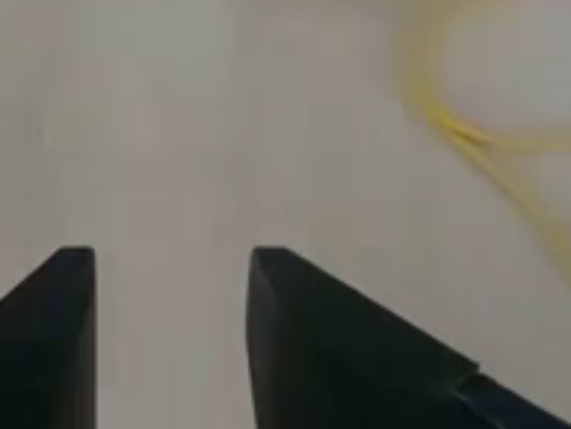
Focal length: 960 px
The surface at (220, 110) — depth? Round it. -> Approx. 9 in
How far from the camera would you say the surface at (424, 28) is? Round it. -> Approx. 9 in
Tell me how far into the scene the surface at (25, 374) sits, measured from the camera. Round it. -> Approx. 3 in
